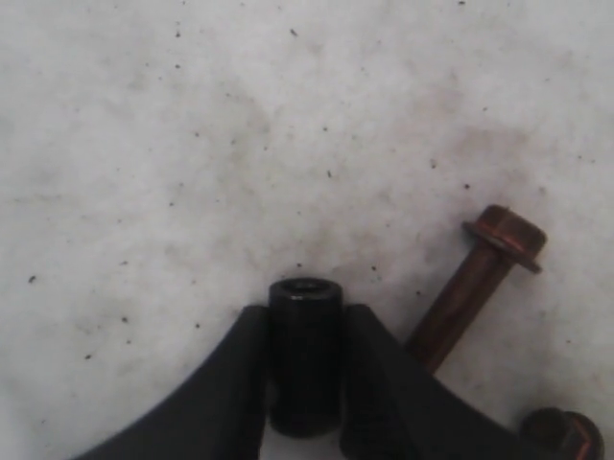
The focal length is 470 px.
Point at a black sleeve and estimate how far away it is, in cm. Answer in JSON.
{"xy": [305, 356], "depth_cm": 10.5}
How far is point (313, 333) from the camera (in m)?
0.105
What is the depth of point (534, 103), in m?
0.122
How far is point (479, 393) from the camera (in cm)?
12.9
